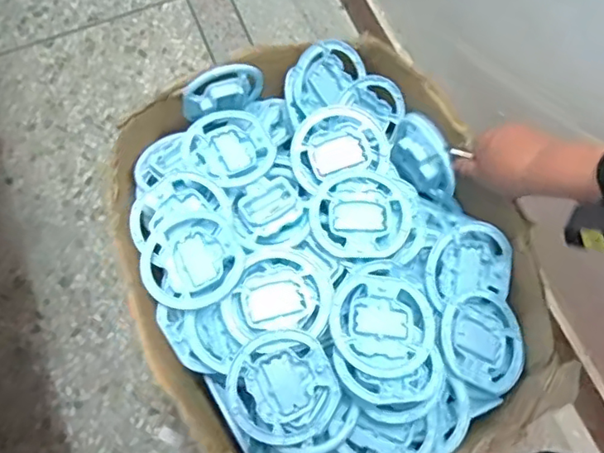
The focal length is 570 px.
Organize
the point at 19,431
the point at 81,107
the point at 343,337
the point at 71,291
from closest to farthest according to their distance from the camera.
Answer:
the point at 343,337
the point at 19,431
the point at 71,291
the point at 81,107

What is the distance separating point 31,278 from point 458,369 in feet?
2.523

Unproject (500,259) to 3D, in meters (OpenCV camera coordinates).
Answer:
(0.217, 0.037, 0.624)

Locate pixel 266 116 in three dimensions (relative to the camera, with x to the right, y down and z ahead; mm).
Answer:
(-42, -127, 666)

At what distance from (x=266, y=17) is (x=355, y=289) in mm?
824

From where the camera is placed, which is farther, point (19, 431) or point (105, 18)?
point (105, 18)

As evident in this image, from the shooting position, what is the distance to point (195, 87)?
2.176ft

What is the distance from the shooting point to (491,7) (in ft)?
2.555

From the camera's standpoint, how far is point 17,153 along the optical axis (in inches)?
43.42

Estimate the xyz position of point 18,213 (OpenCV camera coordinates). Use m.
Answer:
(-0.514, -0.023, 1.040)

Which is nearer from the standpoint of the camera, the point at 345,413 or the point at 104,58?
the point at 345,413

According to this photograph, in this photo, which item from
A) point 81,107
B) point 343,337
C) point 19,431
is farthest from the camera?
point 81,107

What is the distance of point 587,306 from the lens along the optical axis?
0.748 meters

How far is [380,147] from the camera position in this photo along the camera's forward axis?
64.6 cm

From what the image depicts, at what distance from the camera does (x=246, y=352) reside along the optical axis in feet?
1.787

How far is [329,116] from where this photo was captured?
2.113 ft

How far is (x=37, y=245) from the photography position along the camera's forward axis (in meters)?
1.024

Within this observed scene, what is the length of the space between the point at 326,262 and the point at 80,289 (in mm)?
582

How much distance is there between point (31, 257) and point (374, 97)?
69.4cm

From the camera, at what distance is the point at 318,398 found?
0.551m

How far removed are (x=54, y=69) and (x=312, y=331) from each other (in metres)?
0.911

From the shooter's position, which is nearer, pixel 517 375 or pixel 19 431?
pixel 517 375

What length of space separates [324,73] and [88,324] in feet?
2.007
